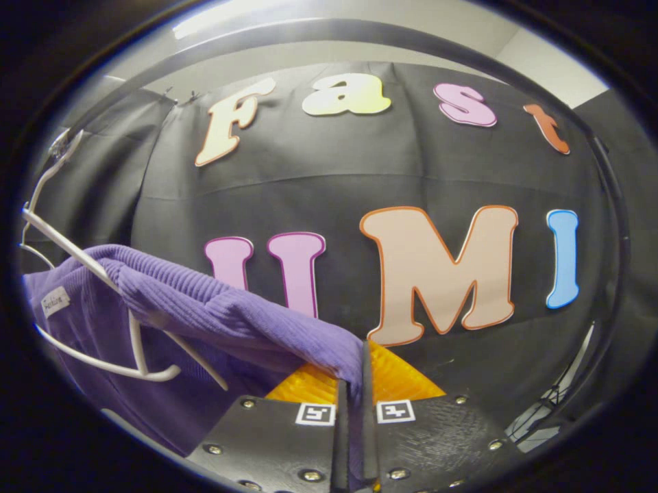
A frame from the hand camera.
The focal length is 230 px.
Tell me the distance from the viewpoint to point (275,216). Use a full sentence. Along the camera's viewing axis, point (275,216) is 0.429 m out.
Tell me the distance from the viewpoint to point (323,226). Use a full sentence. Along the camera's viewing axis, point (323,226) is 0.407 m out.
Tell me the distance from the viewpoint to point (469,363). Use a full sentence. Along the camera's viewing axis, point (469,363) is 0.342 m out.
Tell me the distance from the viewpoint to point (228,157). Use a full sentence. Along the camera's viewing axis, point (228,157) is 0.482 m out.
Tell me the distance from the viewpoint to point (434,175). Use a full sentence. Along the camera's viewing axis, point (434,175) is 0.391 m out.
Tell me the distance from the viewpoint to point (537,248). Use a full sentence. Along the camera's viewing axis, point (537,248) is 0.345 m out.
